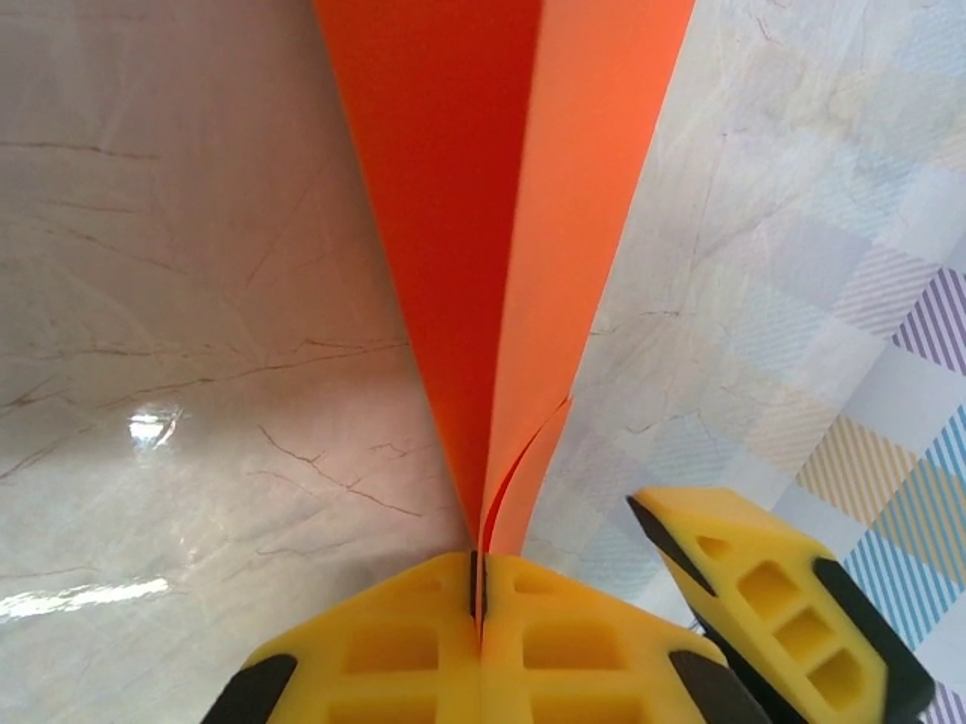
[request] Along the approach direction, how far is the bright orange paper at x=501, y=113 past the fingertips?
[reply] About 1.8 cm
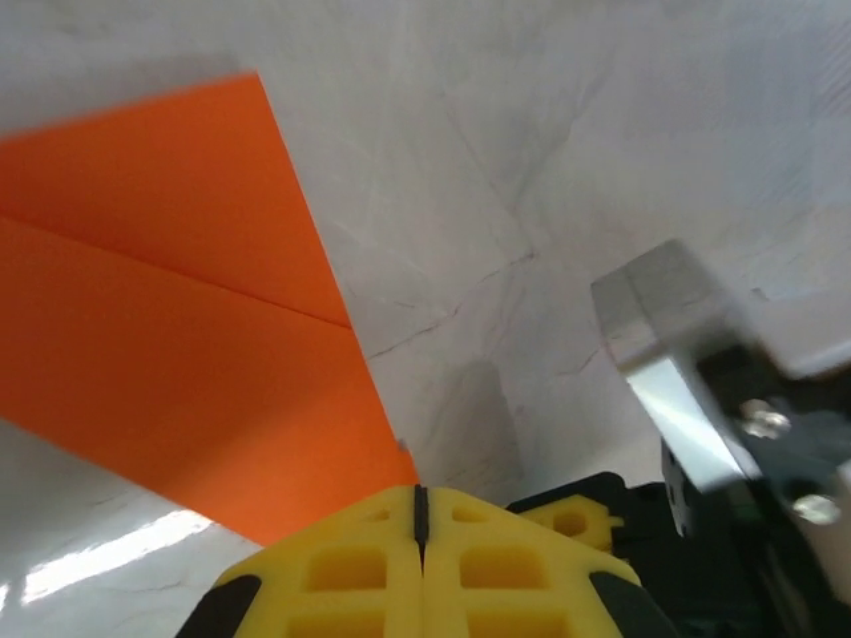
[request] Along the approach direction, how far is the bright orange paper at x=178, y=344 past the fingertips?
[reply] About 2.4 cm
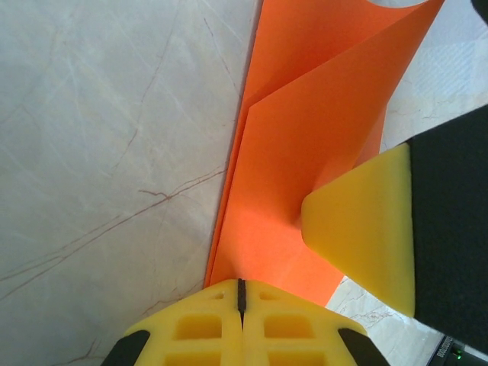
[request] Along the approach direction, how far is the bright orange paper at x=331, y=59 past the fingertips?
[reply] About 4.5 cm
